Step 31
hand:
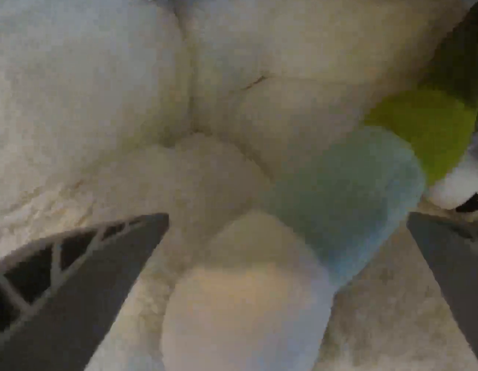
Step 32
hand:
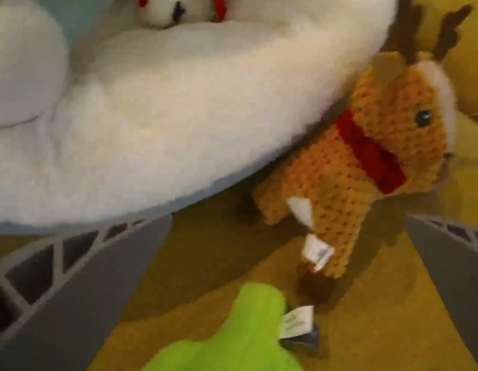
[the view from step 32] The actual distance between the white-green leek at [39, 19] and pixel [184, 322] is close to 7.7 inches.
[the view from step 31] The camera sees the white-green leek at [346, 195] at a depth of 4.8 inches.
